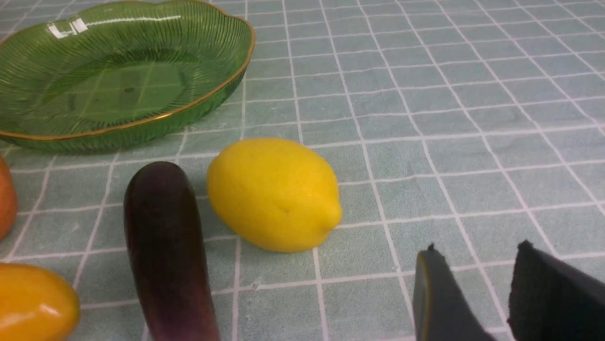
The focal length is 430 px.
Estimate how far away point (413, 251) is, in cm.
26.9
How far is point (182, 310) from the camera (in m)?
0.207
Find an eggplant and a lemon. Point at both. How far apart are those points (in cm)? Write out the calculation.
Eggplant: pixel (165, 246), depth ≈ 21.6 cm
Lemon: pixel (273, 194), depth ≈ 23.2 cm
Offset in the image plane ≈ 5.8 cm
Depth offset = 23.2 − 21.6 = 1.6 cm
Total distance = √(offset in the image plane² + depth offset²) = √(5.8² + 1.6²) = 6.0 cm
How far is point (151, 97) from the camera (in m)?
0.405
